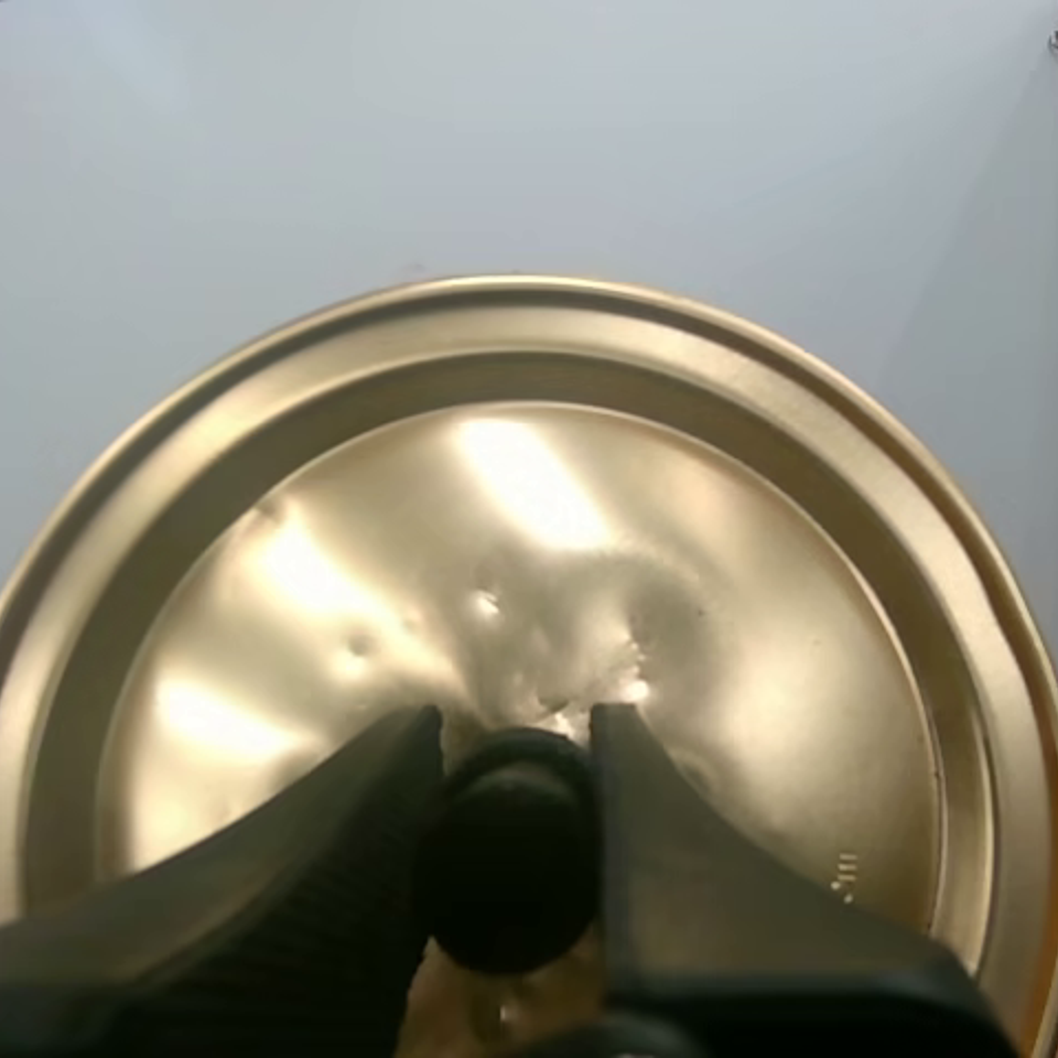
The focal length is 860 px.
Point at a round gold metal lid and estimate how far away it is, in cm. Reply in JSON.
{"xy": [501, 501], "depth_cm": 14.0}
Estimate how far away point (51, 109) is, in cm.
37.6
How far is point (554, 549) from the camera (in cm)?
14.0
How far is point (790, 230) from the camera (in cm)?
54.4
